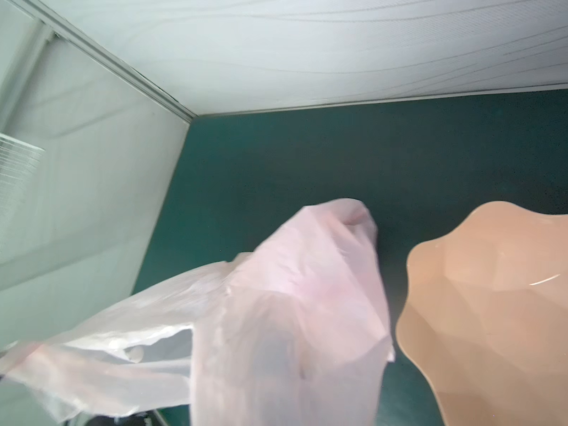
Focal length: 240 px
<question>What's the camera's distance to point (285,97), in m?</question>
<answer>Maybe 0.552 m.</answer>
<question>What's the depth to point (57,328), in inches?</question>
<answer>24.6 in or so.</answer>
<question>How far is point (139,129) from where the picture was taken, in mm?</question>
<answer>Somewhere near 695 mm.</answer>
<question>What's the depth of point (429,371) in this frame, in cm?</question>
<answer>Estimated at 28.9 cm.</answer>
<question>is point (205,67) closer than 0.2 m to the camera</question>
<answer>No</answer>
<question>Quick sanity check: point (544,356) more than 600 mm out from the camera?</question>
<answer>No</answer>
